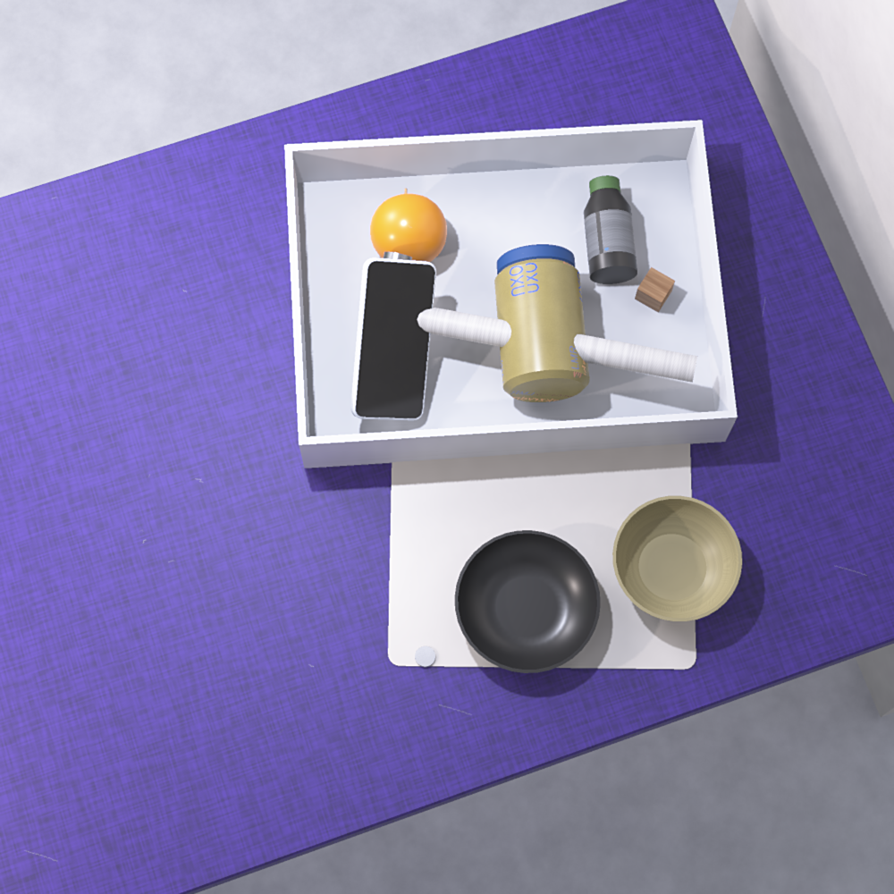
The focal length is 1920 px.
Operator: What's the depth to the cube (meters)? No need to be exact.
Robot: The camera is separated from the cube by 1.8 meters.
Operator: The bottle length (meters)? No need to be exact.
Robot: The actual length of the bottle is close to 0.1 meters.
Operator: Hey, how wide's the bowl seen at (677, 558) (meters)? No need to be exact.
Robot: The width of the bowl seen at (677, 558) is 0.1 meters.
